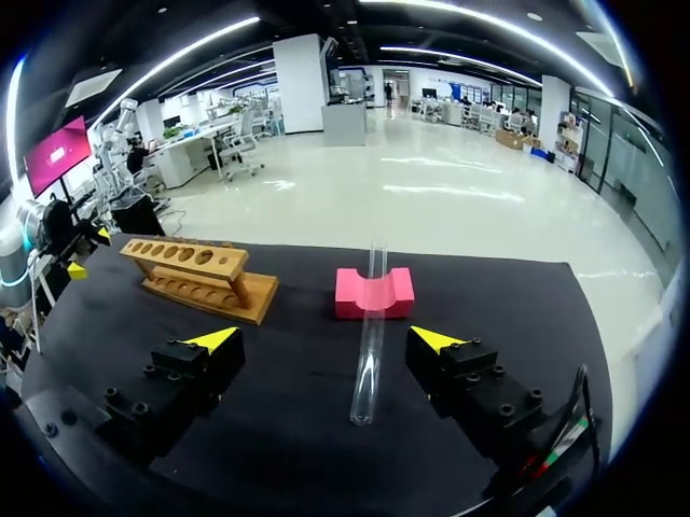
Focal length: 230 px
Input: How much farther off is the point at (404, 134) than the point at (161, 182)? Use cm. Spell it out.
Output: One hundred centimetres.
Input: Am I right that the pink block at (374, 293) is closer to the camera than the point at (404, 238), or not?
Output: Yes.
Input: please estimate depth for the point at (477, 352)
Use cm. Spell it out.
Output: Six centimetres.
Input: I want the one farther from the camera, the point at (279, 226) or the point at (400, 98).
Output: The point at (400, 98).
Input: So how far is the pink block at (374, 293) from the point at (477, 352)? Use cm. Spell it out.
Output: Seventeen centimetres.
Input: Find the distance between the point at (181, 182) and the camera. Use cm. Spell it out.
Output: Three hundred two centimetres.
